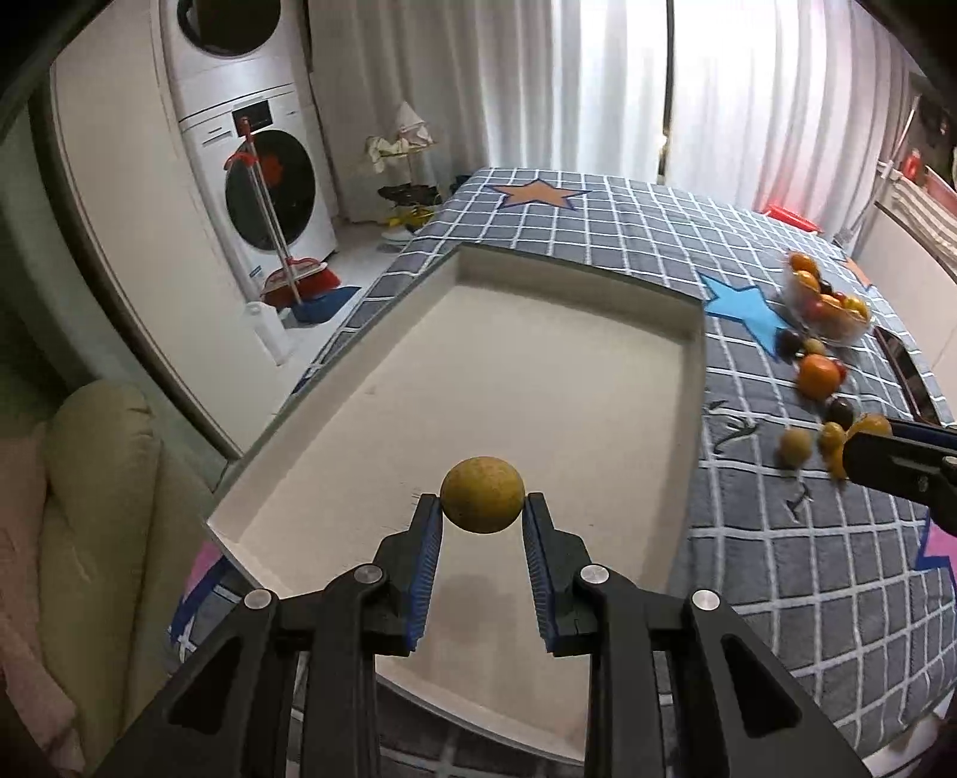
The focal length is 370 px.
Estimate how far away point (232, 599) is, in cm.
14.6
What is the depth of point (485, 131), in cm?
124.3
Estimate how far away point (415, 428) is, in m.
0.214
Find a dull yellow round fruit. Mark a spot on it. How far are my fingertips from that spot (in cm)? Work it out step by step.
Where the fingertips would meet: at (481, 505), depth ~ 13.1 cm
Dull yellow round fruit: at (483, 492), depth ~ 10.9 cm
Forward = object depth - fingertip depth = 10.9 - 13.1 = -2.2 cm
Right of the fingertips ~ 0.1 cm
Down from the fingertips ~ -1.0 cm
Straight-line distance = sqrt(forward**2 + right**2 + down**2) = sqrt((-2.2)**2 + 0.1**2 + (-1.0)**2) = 2.4 cm
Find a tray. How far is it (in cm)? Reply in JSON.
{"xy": [569, 371], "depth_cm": 23.8}
